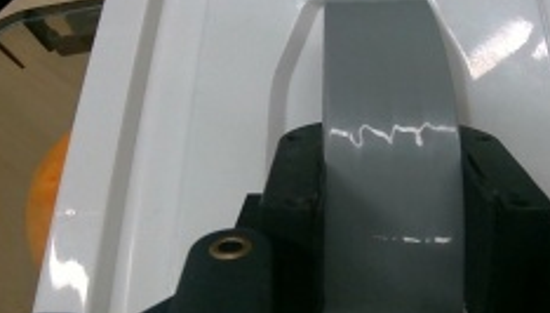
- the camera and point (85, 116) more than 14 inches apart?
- Nope.
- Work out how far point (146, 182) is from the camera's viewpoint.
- 5.8 inches.
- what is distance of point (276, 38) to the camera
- 6.1 inches.
